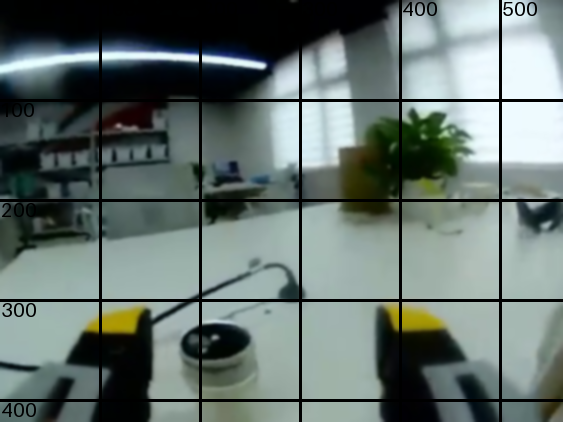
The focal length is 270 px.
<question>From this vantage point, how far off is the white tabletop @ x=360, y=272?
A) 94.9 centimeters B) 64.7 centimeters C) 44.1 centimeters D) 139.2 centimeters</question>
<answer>C</answer>
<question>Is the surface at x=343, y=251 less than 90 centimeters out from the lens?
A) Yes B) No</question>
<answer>A</answer>
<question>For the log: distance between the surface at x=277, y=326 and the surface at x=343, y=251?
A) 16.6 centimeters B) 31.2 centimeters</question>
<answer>B</answer>
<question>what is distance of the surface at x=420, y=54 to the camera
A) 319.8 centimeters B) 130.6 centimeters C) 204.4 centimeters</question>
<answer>C</answer>
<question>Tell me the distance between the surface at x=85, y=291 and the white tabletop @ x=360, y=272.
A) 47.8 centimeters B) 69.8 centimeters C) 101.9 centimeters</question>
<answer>A</answer>
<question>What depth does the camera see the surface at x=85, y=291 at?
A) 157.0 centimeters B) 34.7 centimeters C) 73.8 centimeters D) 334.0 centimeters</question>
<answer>B</answer>
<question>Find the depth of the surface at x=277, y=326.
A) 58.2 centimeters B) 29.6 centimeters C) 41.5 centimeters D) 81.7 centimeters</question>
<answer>B</answer>
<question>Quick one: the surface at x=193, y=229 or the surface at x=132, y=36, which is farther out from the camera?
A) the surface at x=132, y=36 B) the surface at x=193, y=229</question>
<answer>A</answer>
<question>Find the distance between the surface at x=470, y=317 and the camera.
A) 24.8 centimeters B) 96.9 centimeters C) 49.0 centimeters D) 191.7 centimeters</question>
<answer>A</answer>
